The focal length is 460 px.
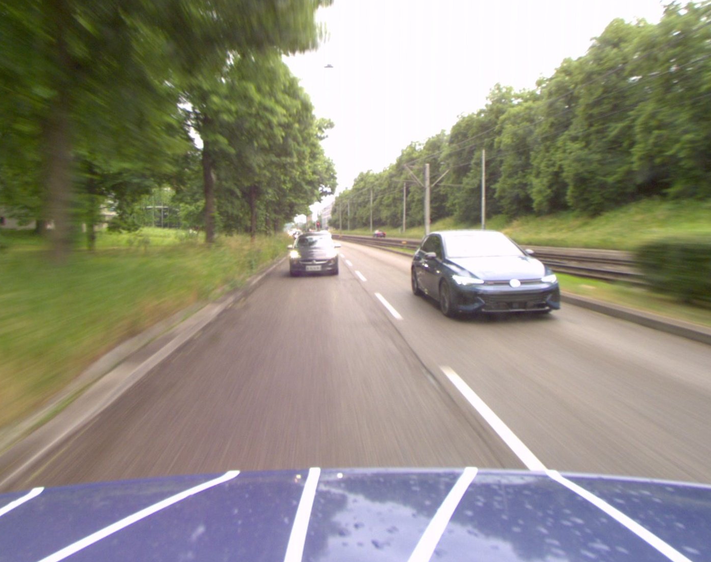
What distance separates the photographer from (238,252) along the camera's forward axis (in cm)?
1454

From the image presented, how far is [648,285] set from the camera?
919cm

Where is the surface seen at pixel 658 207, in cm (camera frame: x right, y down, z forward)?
(2223, -560, 3604)

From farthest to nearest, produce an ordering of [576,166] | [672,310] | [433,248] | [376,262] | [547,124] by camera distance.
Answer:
1. [547,124]
2. [576,166]
3. [376,262]
4. [433,248]
5. [672,310]

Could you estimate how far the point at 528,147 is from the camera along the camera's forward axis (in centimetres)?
5653

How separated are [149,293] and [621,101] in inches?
1799

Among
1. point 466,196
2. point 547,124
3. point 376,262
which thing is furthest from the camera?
point 466,196

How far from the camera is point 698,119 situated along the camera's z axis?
1273 inches

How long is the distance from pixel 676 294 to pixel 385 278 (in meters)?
7.80

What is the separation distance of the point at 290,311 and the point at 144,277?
315 cm

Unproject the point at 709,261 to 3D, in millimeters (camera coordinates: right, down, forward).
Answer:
(5339, -341, 7559)

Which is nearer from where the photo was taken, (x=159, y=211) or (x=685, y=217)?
(x=685, y=217)

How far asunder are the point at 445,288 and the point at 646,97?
4438 cm

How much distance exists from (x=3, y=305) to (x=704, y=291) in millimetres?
9799

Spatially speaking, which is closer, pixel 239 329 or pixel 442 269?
pixel 239 329

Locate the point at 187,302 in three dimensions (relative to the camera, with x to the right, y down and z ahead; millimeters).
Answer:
(-3013, 368, 8028)

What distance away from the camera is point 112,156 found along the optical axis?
7348 millimetres

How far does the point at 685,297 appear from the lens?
8302 mm

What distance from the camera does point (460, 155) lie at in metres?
66.0

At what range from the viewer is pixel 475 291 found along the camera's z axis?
847 cm

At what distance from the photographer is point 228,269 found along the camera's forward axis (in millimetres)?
11676

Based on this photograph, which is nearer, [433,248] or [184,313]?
[184,313]

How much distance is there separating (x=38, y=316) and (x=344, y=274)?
12.2 m
